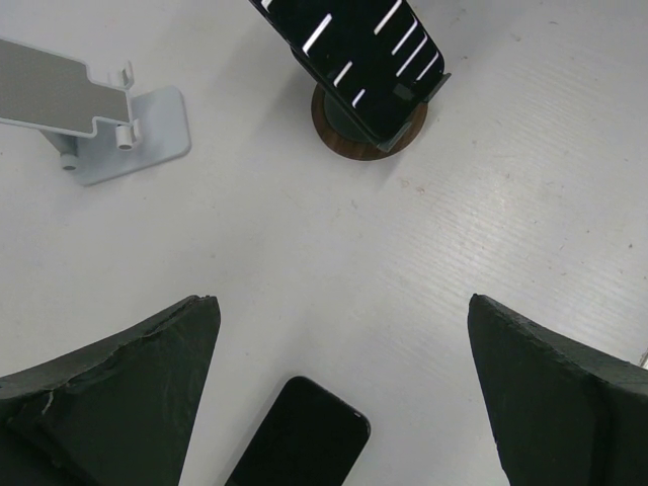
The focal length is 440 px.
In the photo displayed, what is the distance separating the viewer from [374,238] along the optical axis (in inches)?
13.19

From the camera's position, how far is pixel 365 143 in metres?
0.34

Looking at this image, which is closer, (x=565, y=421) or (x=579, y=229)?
(x=565, y=421)

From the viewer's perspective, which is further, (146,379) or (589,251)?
(589,251)

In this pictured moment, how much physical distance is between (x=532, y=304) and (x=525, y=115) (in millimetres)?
142

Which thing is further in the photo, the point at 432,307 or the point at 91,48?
the point at 91,48

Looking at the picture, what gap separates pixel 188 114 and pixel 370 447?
1.009ft

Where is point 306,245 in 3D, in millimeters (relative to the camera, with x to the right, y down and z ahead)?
(-13, 2, 345)

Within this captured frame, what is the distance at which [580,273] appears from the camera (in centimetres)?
30.0

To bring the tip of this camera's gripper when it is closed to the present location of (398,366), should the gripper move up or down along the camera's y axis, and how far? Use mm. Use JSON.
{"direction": "down", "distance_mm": 69}

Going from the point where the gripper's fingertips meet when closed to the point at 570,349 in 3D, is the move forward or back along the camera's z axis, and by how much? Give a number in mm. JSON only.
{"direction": "back", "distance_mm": 57}

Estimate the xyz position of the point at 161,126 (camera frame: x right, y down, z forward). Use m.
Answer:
(-0.140, -0.101, 0.387)

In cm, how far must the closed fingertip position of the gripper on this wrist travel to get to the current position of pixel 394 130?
18.0

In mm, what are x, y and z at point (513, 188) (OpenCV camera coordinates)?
(141, -40, 320)

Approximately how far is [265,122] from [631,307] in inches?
12.15

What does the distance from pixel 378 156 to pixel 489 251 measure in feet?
0.36

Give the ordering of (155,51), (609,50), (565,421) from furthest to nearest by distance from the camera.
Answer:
(155,51) > (609,50) > (565,421)

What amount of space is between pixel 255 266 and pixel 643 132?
12.08 inches

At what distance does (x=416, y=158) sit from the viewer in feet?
1.11

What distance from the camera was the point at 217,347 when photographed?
13.61 inches

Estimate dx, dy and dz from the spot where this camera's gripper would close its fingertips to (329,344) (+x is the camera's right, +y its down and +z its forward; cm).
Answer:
(-0.1, 5.6, 17.9)

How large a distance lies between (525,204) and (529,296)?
0.07m

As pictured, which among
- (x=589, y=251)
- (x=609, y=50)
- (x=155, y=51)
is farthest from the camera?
(x=155, y=51)

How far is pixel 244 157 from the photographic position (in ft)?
1.21

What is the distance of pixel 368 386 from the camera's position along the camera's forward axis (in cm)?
31.7

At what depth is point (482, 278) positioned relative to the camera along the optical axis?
31.3 centimetres

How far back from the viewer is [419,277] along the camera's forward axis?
1.059 feet
